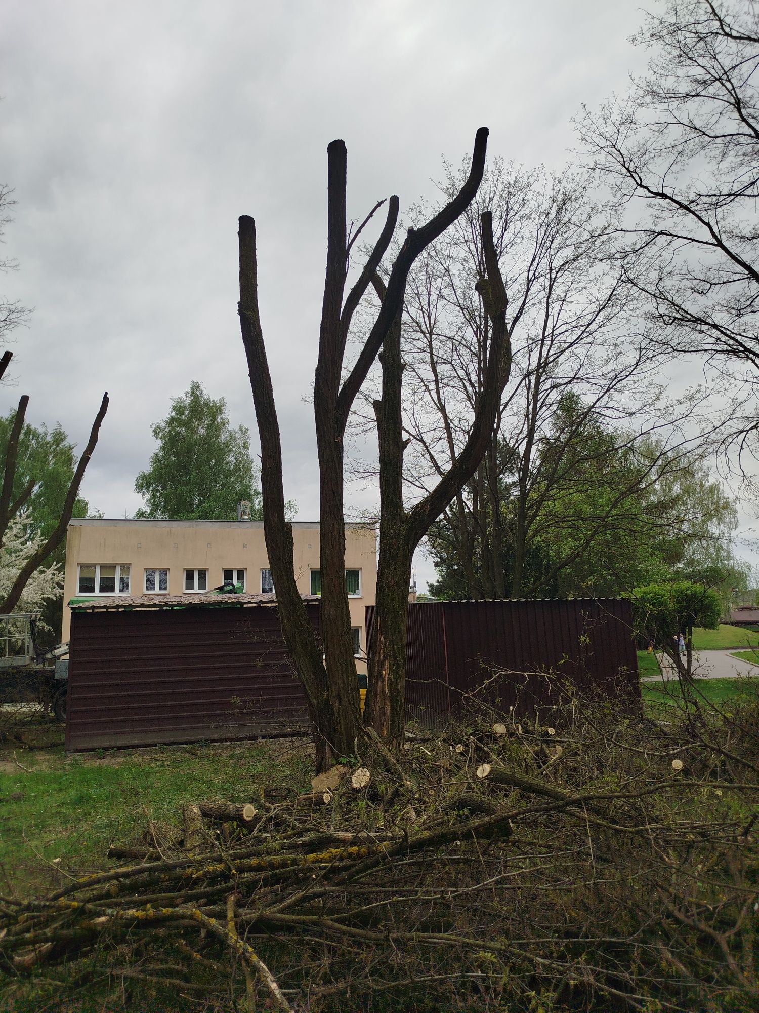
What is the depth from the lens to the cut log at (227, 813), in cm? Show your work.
Edges: (199, 809), (257, 813)
Real size across the view ≈ 37.9 cm
Apparent size = sqrt((257 - 199)^2 + (813 - 809)^2) = 58 px
Focal length ≈ 700 px
Distance = focal length * real size / apparent size = 700 * 37.9 / 58 = 457.4 cm
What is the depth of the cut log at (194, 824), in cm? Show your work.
Edges: (191, 803), (193, 851)
Real size across the view ≈ 31.4 cm
Apparent size = sqrt((193 - 191)^2 + (851 - 803)^2) = 48 px
Distance = focal length * real size / apparent size = 700 * 31.4 / 48 = 457.9 cm
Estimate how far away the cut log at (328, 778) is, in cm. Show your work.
Edges: (311, 789), (350, 769)
Real size across the view ≈ 35.3 cm
Apparent size = sqrt((350 - 311)^2 + (789 - 769)^2) = 44 px
Distance = focal length * real size / apparent size = 700 * 35.3 / 44 = 561.6 cm
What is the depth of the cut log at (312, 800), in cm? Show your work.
Edges: (296, 800), (334, 797)
Real size across the view ≈ 25.7 cm
Apparent size = sqrt((334 - 296)^2 + (800 - 797)^2) = 38 px
Distance = focal length * real size / apparent size = 700 * 25.7 / 38 = 473.4 cm
